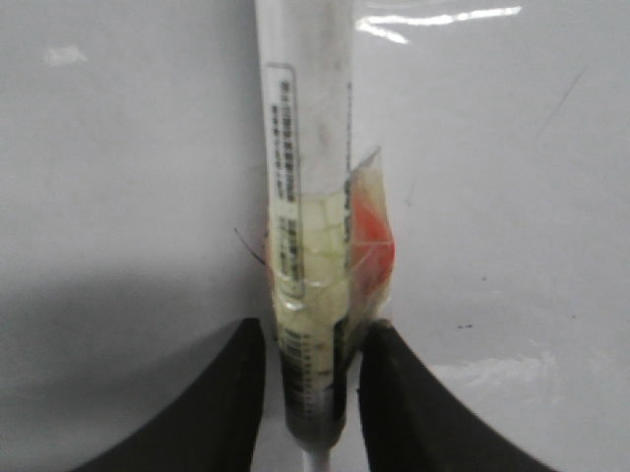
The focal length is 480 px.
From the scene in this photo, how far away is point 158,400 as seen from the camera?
0.131 m

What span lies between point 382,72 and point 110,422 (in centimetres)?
11.5

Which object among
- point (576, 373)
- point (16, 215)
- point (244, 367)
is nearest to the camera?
point (244, 367)

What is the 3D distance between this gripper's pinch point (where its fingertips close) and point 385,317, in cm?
2.1

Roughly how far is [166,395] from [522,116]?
0.370 feet

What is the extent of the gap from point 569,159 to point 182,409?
0.319 feet

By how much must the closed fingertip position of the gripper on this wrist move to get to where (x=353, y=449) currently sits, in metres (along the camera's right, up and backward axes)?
(0.012, -0.036, -0.027)

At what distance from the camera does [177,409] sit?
74 mm

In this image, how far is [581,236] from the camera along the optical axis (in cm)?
12.1

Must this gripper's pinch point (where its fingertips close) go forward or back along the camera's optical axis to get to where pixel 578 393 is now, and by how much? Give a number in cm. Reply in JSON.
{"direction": "forward", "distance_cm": 2.6}

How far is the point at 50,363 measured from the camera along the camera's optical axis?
0.408 ft

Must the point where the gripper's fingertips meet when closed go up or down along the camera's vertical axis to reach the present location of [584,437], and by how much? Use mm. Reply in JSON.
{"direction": "down", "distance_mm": 35}

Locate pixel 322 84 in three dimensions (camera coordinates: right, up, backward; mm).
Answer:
(1, 20, -75)

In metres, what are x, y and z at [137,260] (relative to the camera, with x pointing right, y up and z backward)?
(-0.043, -0.010, -0.117)

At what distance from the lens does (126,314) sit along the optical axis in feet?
0.398

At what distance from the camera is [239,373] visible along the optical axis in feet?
0.283

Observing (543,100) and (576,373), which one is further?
(576,373)

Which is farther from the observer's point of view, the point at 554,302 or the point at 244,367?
the point at 554,302

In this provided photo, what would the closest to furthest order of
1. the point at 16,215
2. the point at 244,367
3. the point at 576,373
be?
1. the point at 244,367
2. the point at 16,215
3. the point at 576,373

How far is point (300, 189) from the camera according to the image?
0.081m

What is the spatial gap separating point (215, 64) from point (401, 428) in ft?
0.253

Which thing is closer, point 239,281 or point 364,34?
point 364,34

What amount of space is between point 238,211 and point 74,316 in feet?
0.160

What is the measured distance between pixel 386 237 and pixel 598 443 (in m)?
0.108

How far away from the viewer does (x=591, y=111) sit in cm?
10.8

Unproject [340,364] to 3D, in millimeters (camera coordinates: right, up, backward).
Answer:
(5, -30, -100)

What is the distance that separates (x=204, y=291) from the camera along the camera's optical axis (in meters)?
0.121
